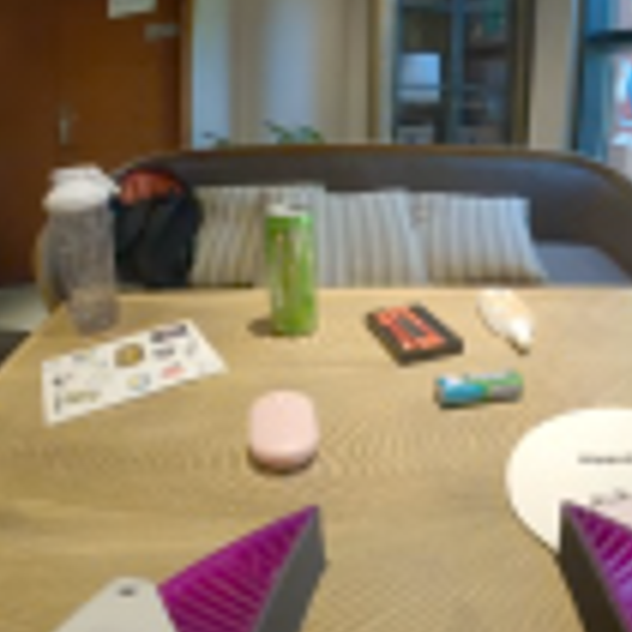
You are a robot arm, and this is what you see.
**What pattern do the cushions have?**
Vertical stripes

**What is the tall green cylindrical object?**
Can

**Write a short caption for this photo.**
A gripper reaches over a wooden table holding assorted small items, with a cushioned seat behind it.

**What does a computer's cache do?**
It keeps frequently used data close at hand so it can be accessed faster.

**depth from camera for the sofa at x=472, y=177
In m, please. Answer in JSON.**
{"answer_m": 1.561}

